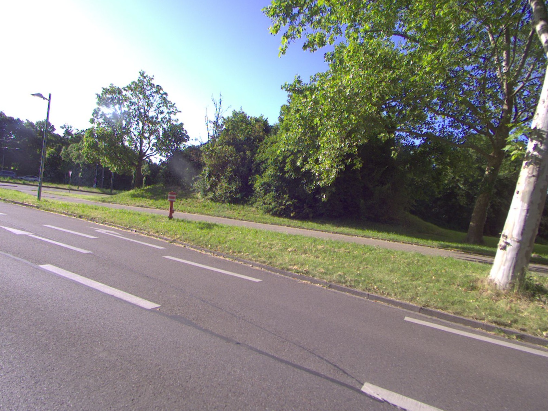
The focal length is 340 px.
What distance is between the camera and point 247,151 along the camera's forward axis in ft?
81.4

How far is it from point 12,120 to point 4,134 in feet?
17.1

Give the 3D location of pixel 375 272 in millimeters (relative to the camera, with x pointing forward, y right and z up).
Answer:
(8608, 2551, -1632)

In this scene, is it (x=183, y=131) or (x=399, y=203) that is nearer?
(x=399, y=203)

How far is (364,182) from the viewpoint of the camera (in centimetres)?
2048

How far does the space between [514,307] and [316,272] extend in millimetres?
3979

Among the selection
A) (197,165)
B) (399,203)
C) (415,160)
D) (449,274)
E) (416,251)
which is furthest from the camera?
(197,165)

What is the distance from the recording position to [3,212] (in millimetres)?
14398

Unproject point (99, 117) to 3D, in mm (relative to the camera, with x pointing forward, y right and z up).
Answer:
(34188, -17896, 8640)

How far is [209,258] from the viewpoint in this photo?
956cm

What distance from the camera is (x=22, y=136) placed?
71.5 meters

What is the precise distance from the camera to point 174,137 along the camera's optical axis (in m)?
30.7

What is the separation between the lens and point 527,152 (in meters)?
6.99

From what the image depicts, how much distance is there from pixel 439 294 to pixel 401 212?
17.1m

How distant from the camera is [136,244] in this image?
10313 millimetres

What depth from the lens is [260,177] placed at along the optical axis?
75.5 feet

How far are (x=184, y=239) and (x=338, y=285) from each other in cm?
606

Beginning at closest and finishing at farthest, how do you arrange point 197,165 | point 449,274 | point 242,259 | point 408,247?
point 449,274 → point 242,259 → point 408,247 → point 197,165

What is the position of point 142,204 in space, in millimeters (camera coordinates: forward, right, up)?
(24949, -9860, 68)

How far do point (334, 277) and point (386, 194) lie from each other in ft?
47.2

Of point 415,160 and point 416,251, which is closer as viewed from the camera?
point 416,251

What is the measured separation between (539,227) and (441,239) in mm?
11666

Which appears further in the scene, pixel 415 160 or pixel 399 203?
pixel 415 160
